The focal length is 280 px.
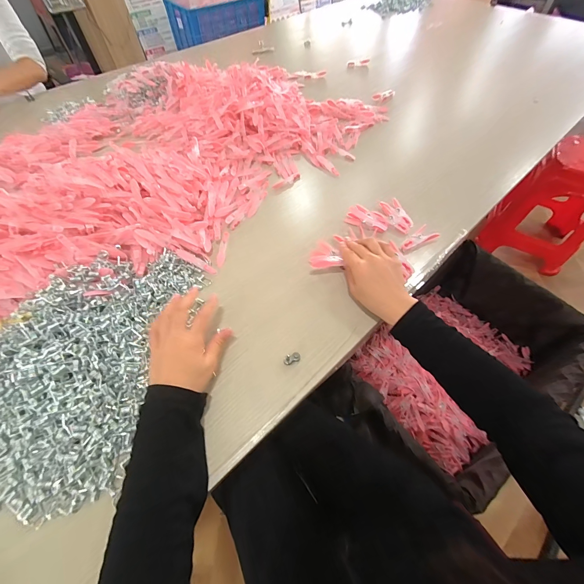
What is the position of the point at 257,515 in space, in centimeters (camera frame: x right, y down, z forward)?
(-5.6, 36.6, 46.4)

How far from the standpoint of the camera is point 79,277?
42.6cm

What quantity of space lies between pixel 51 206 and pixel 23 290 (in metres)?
0.161

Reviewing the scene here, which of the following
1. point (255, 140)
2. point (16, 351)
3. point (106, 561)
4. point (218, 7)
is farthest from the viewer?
point (218, 7)

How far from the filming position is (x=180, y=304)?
37.9cm

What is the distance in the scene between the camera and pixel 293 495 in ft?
1.555

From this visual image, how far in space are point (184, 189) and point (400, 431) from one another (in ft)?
2.304

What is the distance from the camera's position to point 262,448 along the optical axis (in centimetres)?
52.1

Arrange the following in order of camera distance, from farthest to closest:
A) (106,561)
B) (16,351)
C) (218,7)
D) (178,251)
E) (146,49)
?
(146,49)
(218,7)
(178,251)
(16,351)
(106,561)

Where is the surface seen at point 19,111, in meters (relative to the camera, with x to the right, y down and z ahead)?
(-0.761, -0.504, 0.790)

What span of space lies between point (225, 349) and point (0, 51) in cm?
120.4

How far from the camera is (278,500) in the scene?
18.59 inches

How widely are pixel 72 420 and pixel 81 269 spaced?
21.9cm

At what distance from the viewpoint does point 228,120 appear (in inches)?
26.27

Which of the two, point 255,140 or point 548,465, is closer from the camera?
point 548,465

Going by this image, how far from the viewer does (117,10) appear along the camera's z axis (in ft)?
6.157

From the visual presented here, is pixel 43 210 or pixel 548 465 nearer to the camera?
pixel 548 465

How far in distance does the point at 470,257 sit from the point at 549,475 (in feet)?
2.711

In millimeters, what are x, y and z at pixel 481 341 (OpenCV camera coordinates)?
(662, 174, 993)

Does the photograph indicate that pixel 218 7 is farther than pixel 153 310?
Yes

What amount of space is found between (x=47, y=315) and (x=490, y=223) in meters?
1.664

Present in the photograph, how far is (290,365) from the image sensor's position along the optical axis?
400 millimetres

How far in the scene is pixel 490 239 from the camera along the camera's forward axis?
139.8 centimetres
